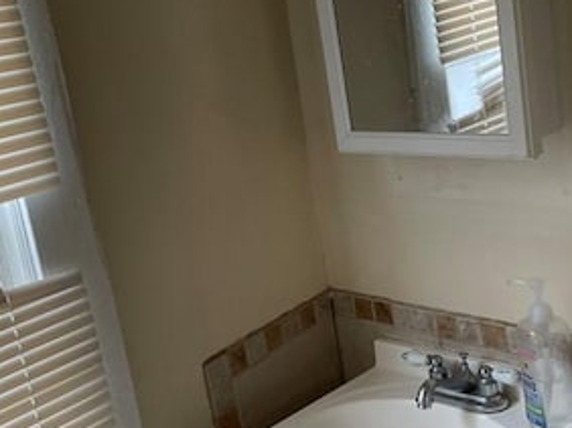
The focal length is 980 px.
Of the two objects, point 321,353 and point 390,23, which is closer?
point 390,23

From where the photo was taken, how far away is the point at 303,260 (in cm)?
194

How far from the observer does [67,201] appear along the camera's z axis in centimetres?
149

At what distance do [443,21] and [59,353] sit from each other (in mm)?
788

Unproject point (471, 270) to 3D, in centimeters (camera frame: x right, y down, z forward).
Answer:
(33, 10, 174)

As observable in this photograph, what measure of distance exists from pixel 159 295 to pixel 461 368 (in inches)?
21.6

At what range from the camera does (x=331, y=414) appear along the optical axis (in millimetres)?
1779

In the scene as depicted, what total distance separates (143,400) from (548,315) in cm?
69

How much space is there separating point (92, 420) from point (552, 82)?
90 centimetres

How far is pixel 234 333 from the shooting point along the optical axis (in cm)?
180

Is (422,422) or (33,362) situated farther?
(422,422)

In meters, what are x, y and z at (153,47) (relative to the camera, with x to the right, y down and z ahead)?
(-0.22, -0.28, 1.62)

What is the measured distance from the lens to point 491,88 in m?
1.49

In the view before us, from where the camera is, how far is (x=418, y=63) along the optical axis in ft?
5.18

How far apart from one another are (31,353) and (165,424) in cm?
32

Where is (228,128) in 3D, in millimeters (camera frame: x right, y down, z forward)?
(-104, -154, 1758)

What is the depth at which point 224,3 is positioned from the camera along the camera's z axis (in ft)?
5.67

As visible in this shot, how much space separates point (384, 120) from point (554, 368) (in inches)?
19.4

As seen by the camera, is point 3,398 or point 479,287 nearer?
point 3,398

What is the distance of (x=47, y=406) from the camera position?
1.49 m

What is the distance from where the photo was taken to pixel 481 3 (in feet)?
4.78
